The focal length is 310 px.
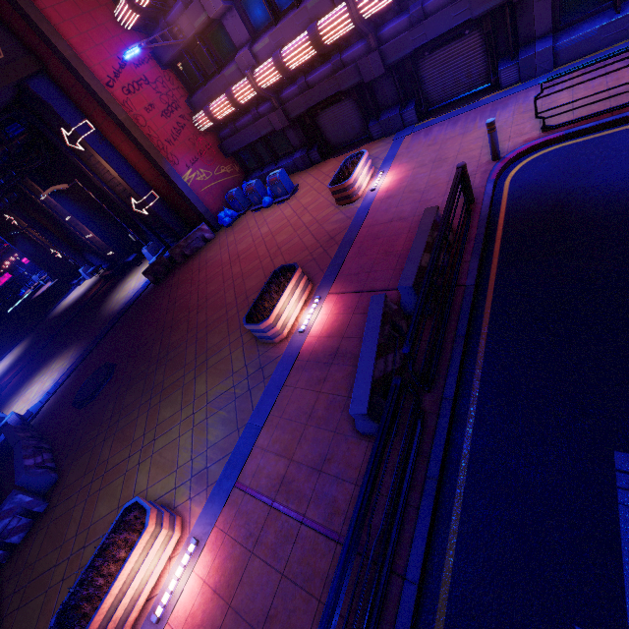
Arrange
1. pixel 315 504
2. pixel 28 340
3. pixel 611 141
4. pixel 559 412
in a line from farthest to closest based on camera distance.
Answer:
pixel 28 340, pixel 611 141, pixel 315 504, pixel 559 412

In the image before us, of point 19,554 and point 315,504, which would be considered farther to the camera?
point 19,554

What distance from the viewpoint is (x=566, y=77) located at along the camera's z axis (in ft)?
31.1

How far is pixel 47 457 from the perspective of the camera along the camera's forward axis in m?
10.3

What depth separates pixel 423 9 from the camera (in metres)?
10.5

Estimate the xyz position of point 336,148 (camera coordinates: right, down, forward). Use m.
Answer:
(1.11, -8.34, 15.84)

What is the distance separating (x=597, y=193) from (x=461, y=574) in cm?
740

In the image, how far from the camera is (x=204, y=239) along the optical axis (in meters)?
17.2

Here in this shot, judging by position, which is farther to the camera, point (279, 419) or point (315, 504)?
point (279, 419)

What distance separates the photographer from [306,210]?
1310 cm

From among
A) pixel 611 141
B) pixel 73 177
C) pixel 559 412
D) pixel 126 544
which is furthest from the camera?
pixel 73 177

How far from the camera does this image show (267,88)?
46.4ft

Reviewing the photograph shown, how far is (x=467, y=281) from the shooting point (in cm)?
644

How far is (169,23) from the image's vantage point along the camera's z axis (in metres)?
14.0

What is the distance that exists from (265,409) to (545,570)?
5113 millimetres

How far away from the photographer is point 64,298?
28578 millimetres

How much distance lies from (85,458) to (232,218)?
12373 millimetres

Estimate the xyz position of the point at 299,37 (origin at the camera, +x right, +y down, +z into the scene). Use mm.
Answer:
(-576, -10453, 11883)

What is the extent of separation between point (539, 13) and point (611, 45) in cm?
232

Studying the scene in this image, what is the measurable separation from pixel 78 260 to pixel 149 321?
21.1m

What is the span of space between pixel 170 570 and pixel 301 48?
637 inches

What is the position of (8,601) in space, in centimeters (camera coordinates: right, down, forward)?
(-708, 665, 727)

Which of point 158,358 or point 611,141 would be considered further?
point 158,358
